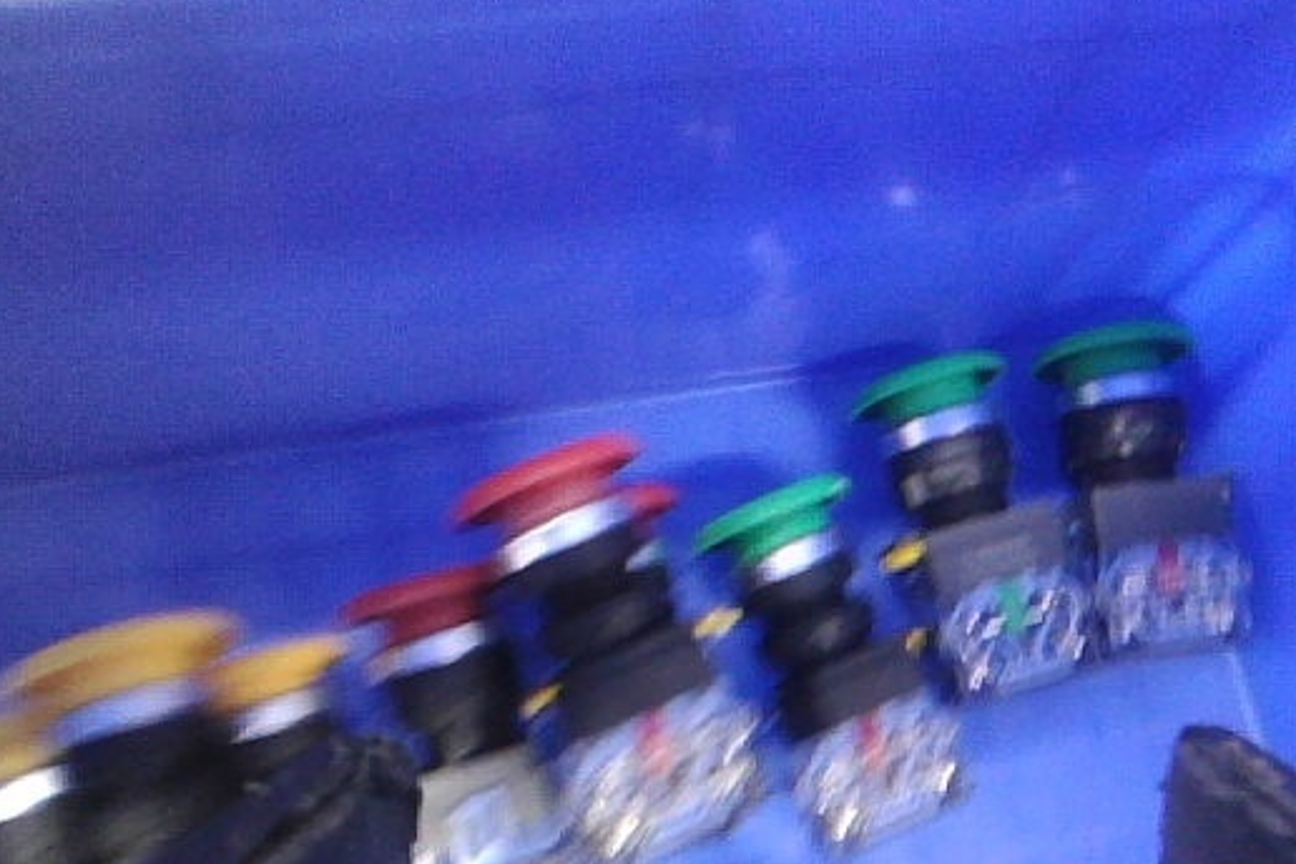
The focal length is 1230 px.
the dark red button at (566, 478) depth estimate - 0.231 m
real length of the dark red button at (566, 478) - 0.037 m
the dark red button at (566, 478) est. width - 0.012 m
